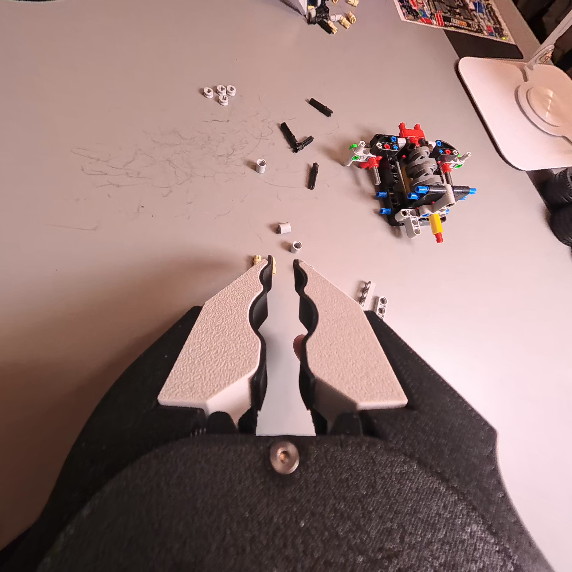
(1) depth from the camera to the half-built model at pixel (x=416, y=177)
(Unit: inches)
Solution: 8.2 in.
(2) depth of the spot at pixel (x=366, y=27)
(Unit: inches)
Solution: 11.2 in.
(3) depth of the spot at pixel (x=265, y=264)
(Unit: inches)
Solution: 4.9 in.
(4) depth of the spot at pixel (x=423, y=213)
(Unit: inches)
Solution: 7.9 in.
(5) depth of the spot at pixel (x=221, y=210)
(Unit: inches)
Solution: 7.1 in.
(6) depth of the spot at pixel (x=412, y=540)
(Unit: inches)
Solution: 1.6 in.
